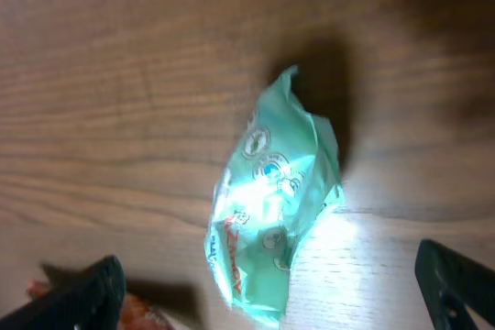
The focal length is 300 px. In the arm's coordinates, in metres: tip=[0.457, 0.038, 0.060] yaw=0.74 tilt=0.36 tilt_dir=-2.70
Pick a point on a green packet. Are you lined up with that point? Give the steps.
Green packet: pixel (279, 183)
Spot straight below the gripper: (279, 236)
Offset right in the image ≈ -0.002 m
Offset up in the image ≈ 0.020 m
Image right, in the arm's axes = (cos(yaw), sin(yaw)) = (cos(0.74), sin(0.74)) = (0.738, 0.674)
Image up, in the arm's axes = (-sin(yaw), cos(yaw)) = (-0.674, 0.738)
Move = offset right * image right + offset up * image up = -0.002 * (0.738, 0.674) + 0.020 * (-0.674, 0.738) = (-0.015, 0.013) m
Goal = tip + move = (0.457, 0.038) + (-0.015, 0.013) = (0.442, 0.051) m
Distance to move = sqrt((-0.015)^2 + 0.013^2) = 0.01985 m
Lined up (within 0.02 m)? 0.01985 < 0.02, so yes
